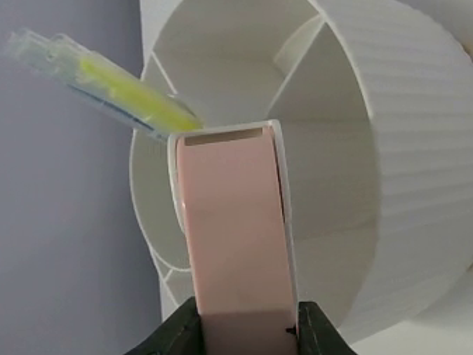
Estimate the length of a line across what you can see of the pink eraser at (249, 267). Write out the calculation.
Actual size ~ 2.3 cm
Edges: (192, 273), (294, 263)
Size in pixels = sqrt((294 - 192)**2 + (273 - 263)**2) = 102 px
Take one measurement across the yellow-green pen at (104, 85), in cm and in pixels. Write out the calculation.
Actual size ~ 1.2 cm
Edges: (95, 101), (116, 65)
Size in pixels = sqrt((116 - 95)**2 + (101 - 65)**2) = 42 px
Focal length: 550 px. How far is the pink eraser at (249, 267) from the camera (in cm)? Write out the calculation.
Depth = focal length * actual size / size in pixels = 550 * 2.3 / 102 = 12.4 cm
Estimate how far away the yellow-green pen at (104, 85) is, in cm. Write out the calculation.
Depth = focal length * actual size / size in pixels = 550 * 1.2 / 42 = 15.7 cm
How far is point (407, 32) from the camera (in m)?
0.183
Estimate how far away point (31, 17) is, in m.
0.413
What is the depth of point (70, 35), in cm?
43.1
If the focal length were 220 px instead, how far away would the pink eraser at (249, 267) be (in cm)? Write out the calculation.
Depth = focal length * actual size / size in pixels = 220 * 2.3 / 102 = 5.0 cm
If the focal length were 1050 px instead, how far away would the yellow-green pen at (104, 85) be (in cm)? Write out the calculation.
Depth = focal length * actual size / size in pixels = 1050 * 1.2 / 42 = 30.0 cm
